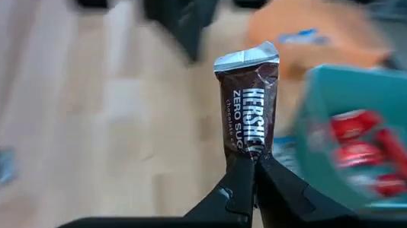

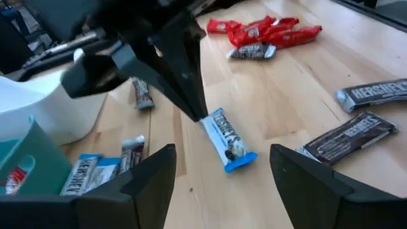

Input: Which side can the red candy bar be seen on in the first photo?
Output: Right.
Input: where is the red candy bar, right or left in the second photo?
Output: Right.
